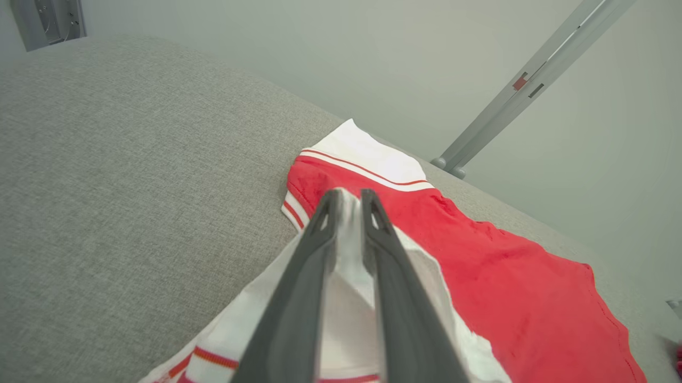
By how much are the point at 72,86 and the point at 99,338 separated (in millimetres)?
214

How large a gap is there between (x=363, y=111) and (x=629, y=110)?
58.2cm

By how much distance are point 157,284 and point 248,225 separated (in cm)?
6.3

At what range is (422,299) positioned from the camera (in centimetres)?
6.2

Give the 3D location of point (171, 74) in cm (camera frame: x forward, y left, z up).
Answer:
(26.8, 17.9, 11.5)

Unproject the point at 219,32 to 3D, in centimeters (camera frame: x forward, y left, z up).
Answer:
(57.4, 27.4, 34.0)

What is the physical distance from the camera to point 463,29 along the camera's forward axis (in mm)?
496

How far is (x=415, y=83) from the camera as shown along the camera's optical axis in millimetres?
578

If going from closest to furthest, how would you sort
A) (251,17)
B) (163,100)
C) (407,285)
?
(407,285), (163,100), (251,17)

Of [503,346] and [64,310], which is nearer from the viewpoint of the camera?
[64,310]

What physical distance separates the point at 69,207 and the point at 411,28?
0.572 m

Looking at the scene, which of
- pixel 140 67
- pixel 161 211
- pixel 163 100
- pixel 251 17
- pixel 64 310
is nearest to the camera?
pixel 64 310

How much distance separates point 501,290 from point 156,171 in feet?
1.017

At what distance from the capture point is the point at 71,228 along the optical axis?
14.2cm

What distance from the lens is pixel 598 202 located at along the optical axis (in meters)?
0.697

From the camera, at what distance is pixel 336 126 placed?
33.4 cm

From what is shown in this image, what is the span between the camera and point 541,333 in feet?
0.742

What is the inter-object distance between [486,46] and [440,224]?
0.439 metres

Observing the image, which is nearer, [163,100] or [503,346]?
[503,346]

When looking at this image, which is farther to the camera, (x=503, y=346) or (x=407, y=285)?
(x=503, y=346)

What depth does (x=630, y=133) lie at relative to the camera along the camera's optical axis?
0.563 m

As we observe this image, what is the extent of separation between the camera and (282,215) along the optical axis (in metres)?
0.203

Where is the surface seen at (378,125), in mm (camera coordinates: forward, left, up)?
(659, -95, 147)
